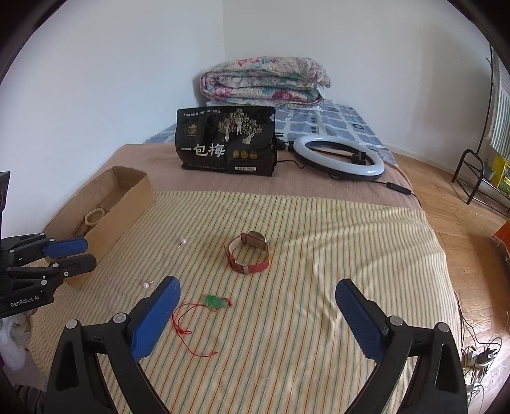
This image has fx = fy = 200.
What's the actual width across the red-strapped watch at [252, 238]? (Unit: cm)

5.7 centimeters

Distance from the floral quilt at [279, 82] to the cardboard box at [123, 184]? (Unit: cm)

93.1 centimeters

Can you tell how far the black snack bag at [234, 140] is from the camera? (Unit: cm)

38.6 centimeters

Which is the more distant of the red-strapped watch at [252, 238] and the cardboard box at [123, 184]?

the cardboard box

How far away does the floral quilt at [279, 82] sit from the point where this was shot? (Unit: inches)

34.1 inches

